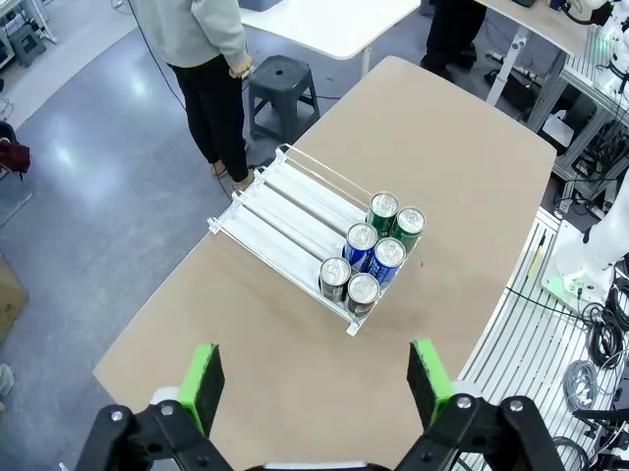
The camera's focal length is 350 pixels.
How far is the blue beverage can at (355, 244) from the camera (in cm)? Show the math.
Real size ≈ 4.5 cm
Opposite edges: (346, 242), (372, 250)
Size in pixels = √((372 - 346)² + (250 - 242)²) = 27 px
Distance from the camera = focal length × real size / size in pixels = 350 × 4.5 / 27 = 58.3 cm
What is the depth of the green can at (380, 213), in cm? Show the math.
Real size ≈ 4.7 cm
Opposite edges: (369, 210), (394, 218)
Size in pixels = √((394 - 369)² + (218 - 210)²) = 26 px
Distance from the camera = focal length × real size / size in pixels = 350 × 4.7 / 26 = 63.3 cm
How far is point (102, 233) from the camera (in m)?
1.740
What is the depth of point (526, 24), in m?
1.158
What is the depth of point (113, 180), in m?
1.890
